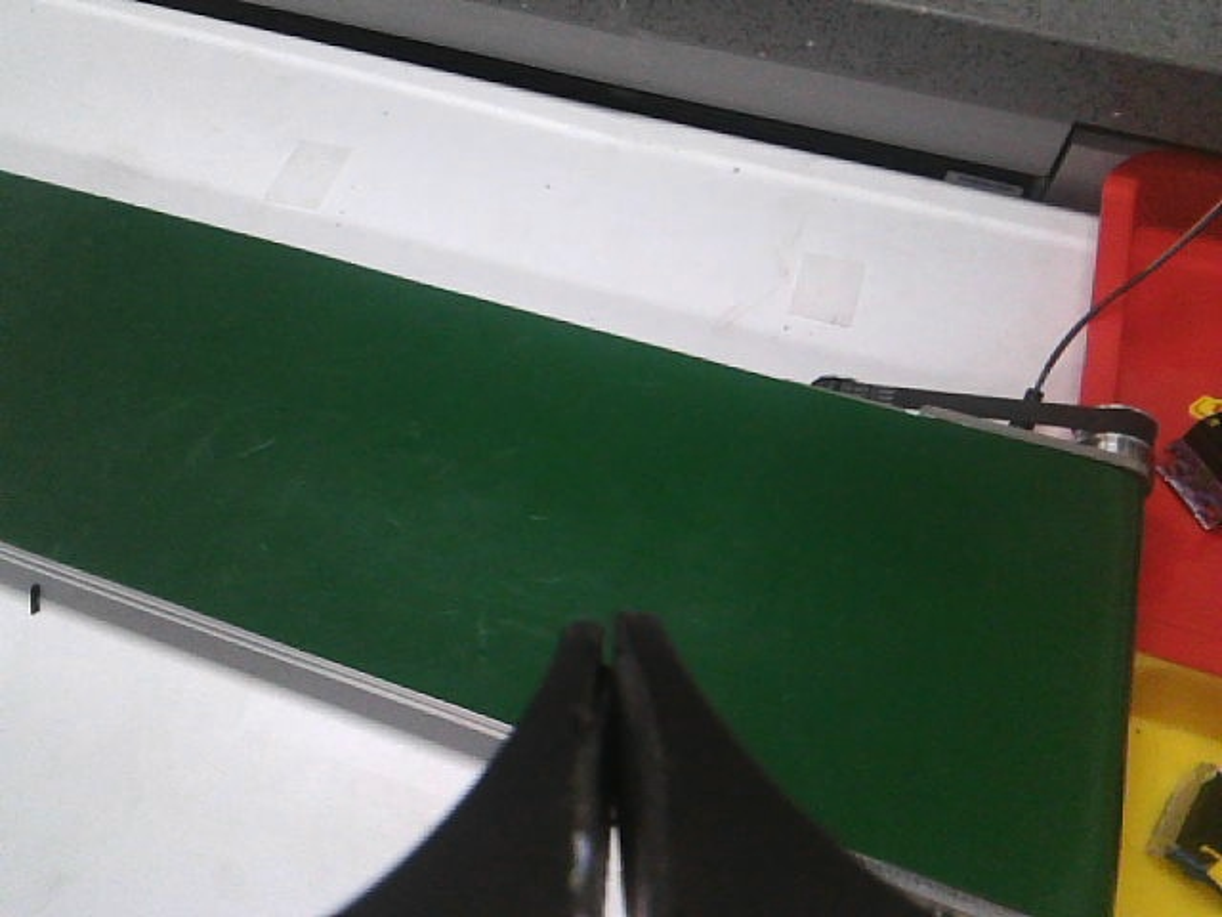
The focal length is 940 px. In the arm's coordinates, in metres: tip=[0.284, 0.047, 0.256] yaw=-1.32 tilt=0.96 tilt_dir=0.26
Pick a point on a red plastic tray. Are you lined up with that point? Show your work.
Red plastic tray: at (1152, 348)
Going straight down, the gripper lands at: (638, 905)
Offset right in the picture ~ 0.236 m
Offset up in the picture ~ 0.229 m
Picture right, in the arm's axes = (cos(yaw), sin(yaw)) = (cos(-1.32), sin(-1.32)) = (0.248, -0.969)
Picture up, in the arm's axes = (-sin(yaw), cos(yaw)) = (0.969, 0.248)
Move = offset right * picture right + offset up * picture up = 0.236 * (0.248, -0.969) + 0.229 * (0.969, 0.248) = (0.280, -0.172) m
New position = tip + move = (0.284, 0.047) + (0.280, -0.172) = (0.564, -0.125) m
Distance to move = sqrt(0.280**2 + (-0.172)**2) = 0.329 m
Lined up (within 0.02 m)? 0.329 >= 0.02, so no
